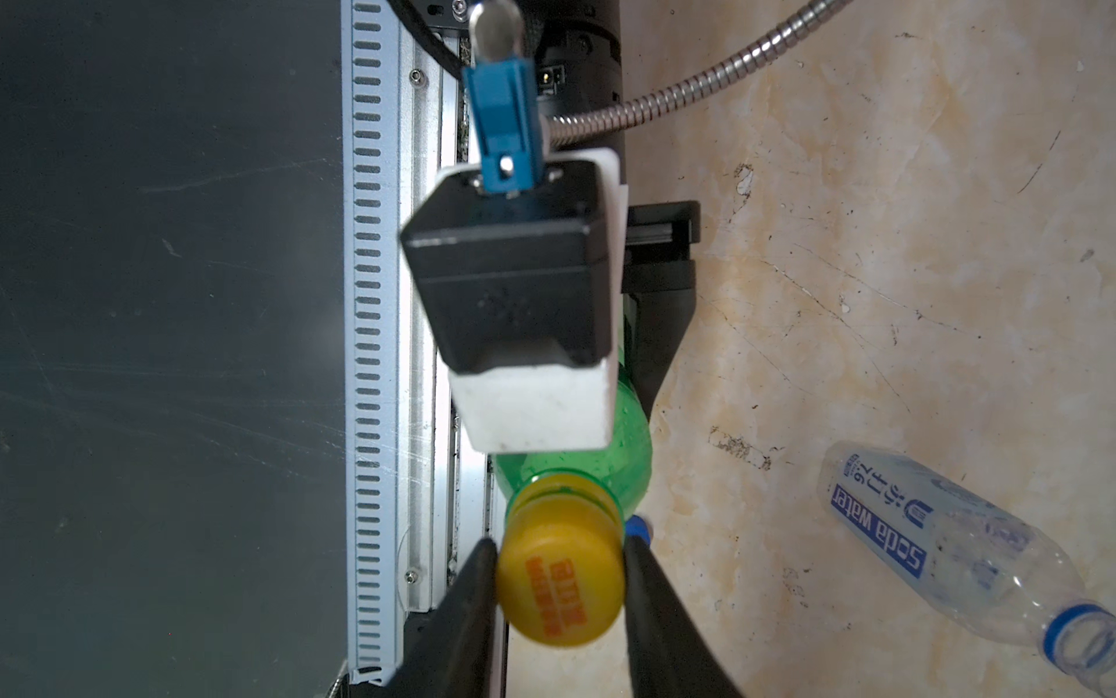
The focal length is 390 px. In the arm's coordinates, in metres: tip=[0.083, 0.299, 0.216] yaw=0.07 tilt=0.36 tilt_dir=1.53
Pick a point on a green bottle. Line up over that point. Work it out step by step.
Green bottle: pixel (575, 492)
Where the gripper would land: (564, 566)
Error right in the picture ≈ 0.001 m
Error up in the picture ≈ 0.019 m
Picture right, in the arm's axes = (cos(yaw), sin(yaw)) = (cos(0.07), sin(0.07)) = (0.998, 0.070)
Picture up, in the arm's axes = (-sin(yaw), cos(yaw)) = (-0.070, 0.998)
Move = error right × picture right + error up × picture up = 0.001 × (0.998, 0.070) + 0.019 × (-0.070, 0.998) = (0.000, 0.019) m
New position = tip + move = (0.083, 0.299) + (0.000, 0.019) = (0.083, 0.318) m
Length of the move = √(0.000² + 0.019²) = 0.019 m
Lined up before the move (within 0.02 m)? 0.019 < 0.02, so yes
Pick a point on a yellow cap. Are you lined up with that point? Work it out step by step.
Yellow cap: pixel (560, 565)
Where the gripper would land: (564, 566)
Error right in the picture ≈ -0.002 m
Error up in the picture ≈ 0.009 m
Picture right, in the arm's axes = (cos(yaw), sin(yaw)) = (cos(0.07), sin(0.07)) = (0.998, 0.070)
Picture up, in the arm's axes = (-sin(yaw), cos(yaw)) = (-0.070, 0.998)
Move = error right × picture right + error up × picture up = -0.002 × (0.998, 0.070) + 0.009 × (-0.070, 0.998) = (-0.003, 0.009) m
New position = tip + move = (0.083, 0.299) + (-0.003, 0.009) = (0.080, 0.308) m
Length of the move = √((-0.003)² + 0.009²) = 0.009 m
Lined up (within 0.02 m)? 0.009 < 0.02, so yes
